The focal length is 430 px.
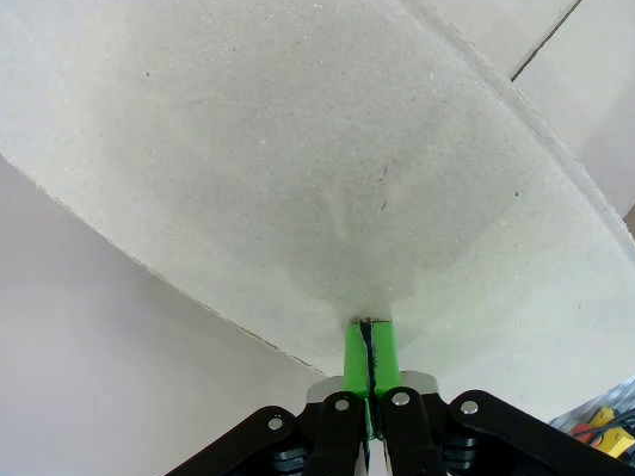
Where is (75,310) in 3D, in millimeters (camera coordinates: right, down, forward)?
(-142, 43, 225)

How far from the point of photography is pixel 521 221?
0.383ft

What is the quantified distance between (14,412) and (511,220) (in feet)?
1.16

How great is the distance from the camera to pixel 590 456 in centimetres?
7.3

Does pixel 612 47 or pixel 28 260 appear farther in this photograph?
pixel 28 260

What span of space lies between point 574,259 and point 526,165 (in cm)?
4.2

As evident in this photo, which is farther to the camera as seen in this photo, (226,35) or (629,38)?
(629,38)

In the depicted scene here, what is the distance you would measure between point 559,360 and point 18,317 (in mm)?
297

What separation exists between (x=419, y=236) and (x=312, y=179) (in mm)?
36

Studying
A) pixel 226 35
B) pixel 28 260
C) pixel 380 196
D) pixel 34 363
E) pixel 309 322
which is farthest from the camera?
pixel 34 363

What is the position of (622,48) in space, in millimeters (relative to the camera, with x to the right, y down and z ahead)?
(170, -107, 183)

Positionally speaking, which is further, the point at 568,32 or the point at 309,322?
the point at 568,32

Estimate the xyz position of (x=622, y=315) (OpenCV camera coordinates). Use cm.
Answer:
(11.7, 3.1, 13.6)

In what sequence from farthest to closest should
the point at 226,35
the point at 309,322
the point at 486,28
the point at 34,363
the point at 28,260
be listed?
the point at 34,363 → the point at 28,260 → the point at 486,28 → the point at 309,322 → the point at 226,35

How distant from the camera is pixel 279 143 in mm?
110

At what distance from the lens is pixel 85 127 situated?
0.11 metres

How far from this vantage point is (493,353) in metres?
0.15

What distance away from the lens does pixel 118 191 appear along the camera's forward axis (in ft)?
0.41

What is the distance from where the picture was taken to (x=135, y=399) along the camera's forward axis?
0.831 feet

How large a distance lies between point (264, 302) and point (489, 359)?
3.50 inches

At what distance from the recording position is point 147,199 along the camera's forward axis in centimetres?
12.4

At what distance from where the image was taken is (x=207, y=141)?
0.11 meters

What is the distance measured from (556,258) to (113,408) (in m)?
0.28
